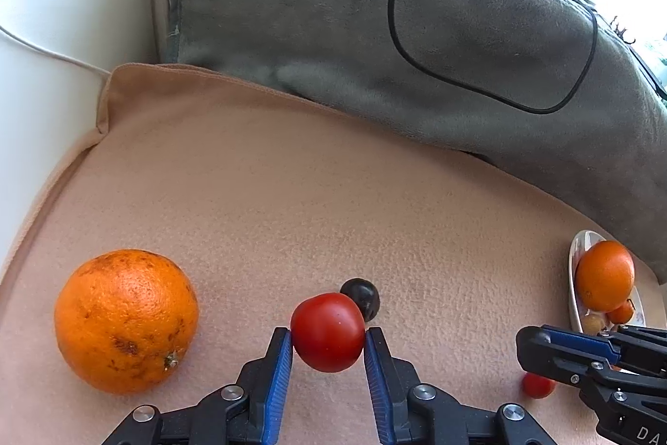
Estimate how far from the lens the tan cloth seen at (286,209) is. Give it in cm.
Close to 19.1cm.
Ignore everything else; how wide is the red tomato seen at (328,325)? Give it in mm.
About 29mm.
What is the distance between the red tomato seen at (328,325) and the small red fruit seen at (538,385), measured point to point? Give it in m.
About 0.161m.
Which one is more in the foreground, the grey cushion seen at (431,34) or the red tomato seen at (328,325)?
Pretty sure it's the red tomato.
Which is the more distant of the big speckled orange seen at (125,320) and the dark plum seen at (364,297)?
The dark plum is the farther one.
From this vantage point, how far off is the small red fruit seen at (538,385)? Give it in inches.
Depth: 6.0in.
